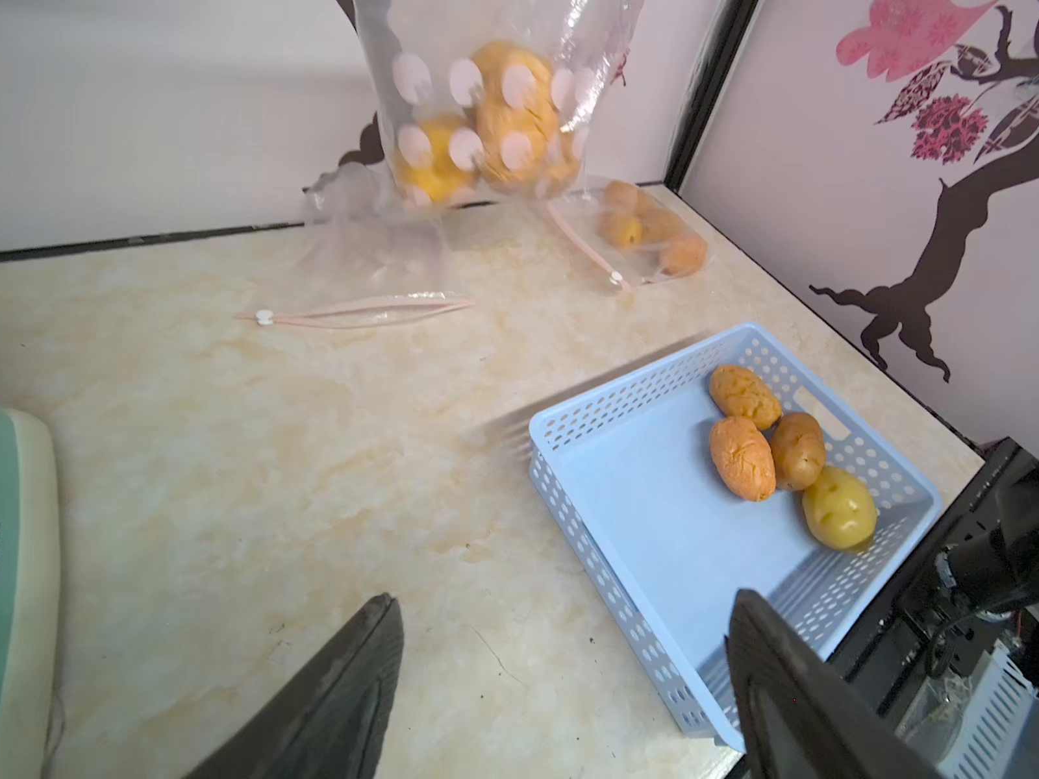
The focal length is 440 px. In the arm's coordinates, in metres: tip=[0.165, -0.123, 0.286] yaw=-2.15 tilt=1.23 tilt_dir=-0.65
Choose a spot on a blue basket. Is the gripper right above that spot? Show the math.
Blue basket: at (603, 398)
Where the gripper would land: (478, 747)
Error right in the image ≈ 0.087 m
Error up in the image ≈ 0.247 m
Image right, in the arm's axes = (cos(yaw), sin(yaw)) = (cos(-2.15), sin(-2.15)) = (-0.547, -0.837)
Image up, in the arm's axes = (-sin(yaw), cos(yaw)) = (0.837, -0.547)
Move = error right × image right + error up × image up = 0.087 × (-0.547, -0.837) + 0.247 × (0.837, -0.547) = (0.159, -0.208) m
New position = tip + move = (0.165, -0.123) + (0.159, -0.208) = (0.324, -0.331) m
Distance to move = √(0.159² + (-0.208)²) = 0.262 m
Lined up (within 0.02 m)? 0.262 ≥ 0.02, so no
